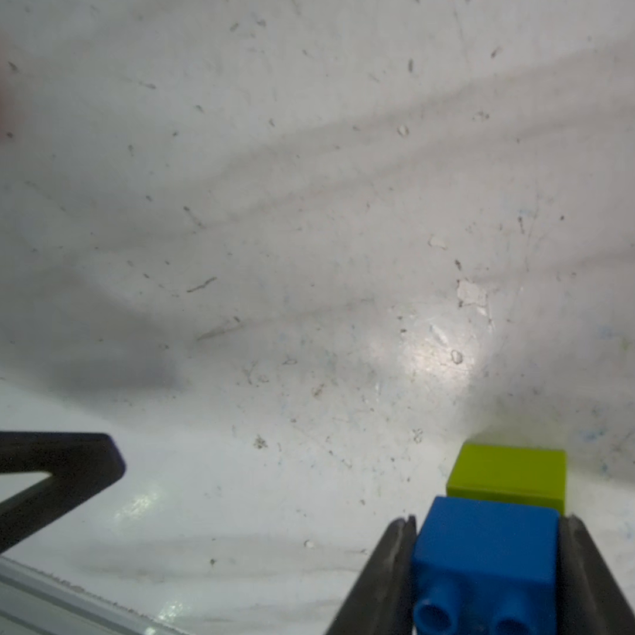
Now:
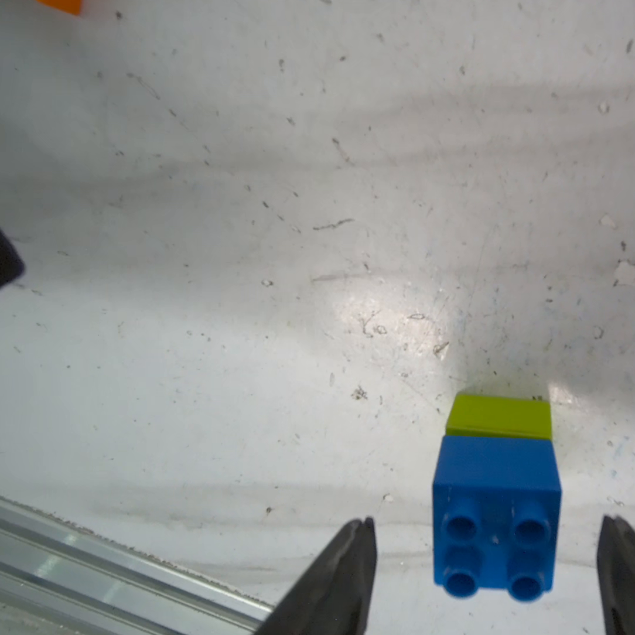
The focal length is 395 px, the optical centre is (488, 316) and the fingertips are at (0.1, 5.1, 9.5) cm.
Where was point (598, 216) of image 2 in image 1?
[426, 238]
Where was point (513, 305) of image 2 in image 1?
[371, 339]
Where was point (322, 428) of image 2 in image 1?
[237, 479]
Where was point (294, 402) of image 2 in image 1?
[209, 456]
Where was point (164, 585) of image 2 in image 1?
out of view
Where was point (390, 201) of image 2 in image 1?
[242, 256]
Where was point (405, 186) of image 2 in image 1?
[251, 239]
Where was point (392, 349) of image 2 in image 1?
[277, 396]
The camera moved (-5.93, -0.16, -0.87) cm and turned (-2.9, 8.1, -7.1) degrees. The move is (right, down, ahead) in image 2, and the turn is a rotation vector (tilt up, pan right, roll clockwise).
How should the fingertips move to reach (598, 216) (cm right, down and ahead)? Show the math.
Same point in image 1: (426, 238)
Lens distortion: small
Without the rotation = (426, 238) rotated by (2.9, -8.1, 7.1) degrees = (378, 203)
Disparity in x = 378 - 598 = -220 px
Pixels from centre = 378 - 488 = -110 px
Depth = (focal length * move right - pixels from centre * move ahead) / disparity = (395 * (-5.93) - (-110) * (-0.87)) / (-220) = (-2342.35 - 95.7) / (-220) = -2438.05 / (-220) = 11.1 cm
Right of the camera ~ 3.1 cm
Down from the camera ~ -2.6 cm
From the fingertips = (right, down, depth) - fingertips = (3.1, -2.6, 11.1) - (0.1, 5.1, 9.5) = (3.0, -7.7, 1.6) cm
Would closing now pinch that exact spot? no
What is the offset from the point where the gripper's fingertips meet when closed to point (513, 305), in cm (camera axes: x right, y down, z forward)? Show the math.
Same point in image 1: (371, 339)
Lens distortion: small
Without the rotation = (371, 339) rotated by (2.9, -8.1, 7.1) degrees = (307, 301)
Disparity in x = 307 - 513 = -206 px
Pixels from centre = 307 - 488 = -181 px
Depth = (focal length * move right - pixels from centre * move ahead) / disparity = (395 * (-5.93) - (-181) * (-0.87)) / (-206) = (-2342.35 - 157.47) / (-206) = -2499.82 / (-206) = 12.1 cm
Right of the camera = (x - centre x) * depth / focal length = (513 - 488) * 12.1 / 395 = 0.8 cm
Down from the camera = (y - centre y) * depth / focal length = (305 - 316) * 12.1 / 395 = -0.3 cm
From the fingertips = (right, down, depth) - fingertips = (0.8, -0.3, 12.1) - (0.1, 5.1, 9.5) = (0.7, -5.4, 2.6) cm
Would closing now pinch that exact spot? no
